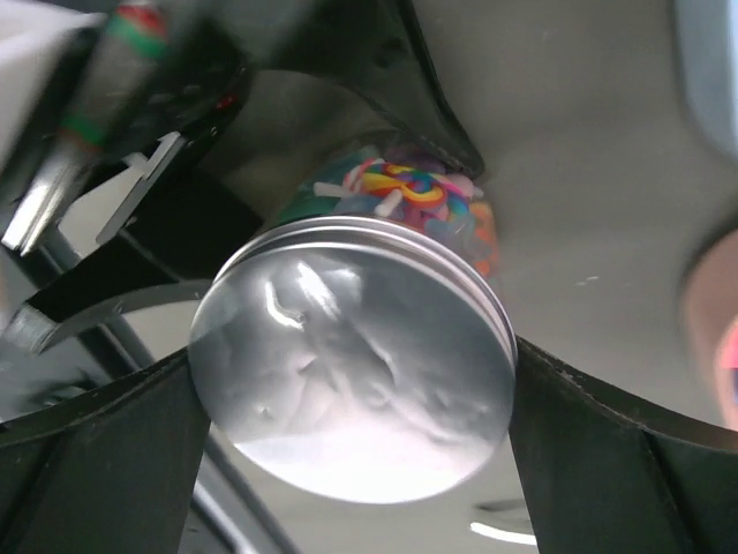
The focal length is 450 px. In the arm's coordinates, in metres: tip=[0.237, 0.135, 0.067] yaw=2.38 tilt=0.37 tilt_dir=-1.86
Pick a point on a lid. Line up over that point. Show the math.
Lid: at (352, 349)
Spot straight below the gripper: (357, 342)
Error right in the picture: about 0.005 m
Error up in the picture: about 0.027 m
Picture right, in the arm's axes = (cos(yaw), sin(yaw)) = (cos(2.38), sin(2.38)) = (-0.724, 0.690)
Picture up, in the arm's axes = (-sin(yaw), cos(yaw)) = (-0.690, -0.724)
Move = error right * picture right + error up * picture up = 0.005 * (-0.724, 0.690) + 0.027 * (-0.690, -0.724) = (-0.022, -0.016) m
Goal = tip + move = (0.237, 0.135) + (-0.022, -0.016) = (0.215, 0.119) m
Length of the move = sqrt((-0.022)^2 + (-0.016)^2) = 0.027 m
Lined up before moving (within 0.02 m)? 0.027 >= 0.02, so no
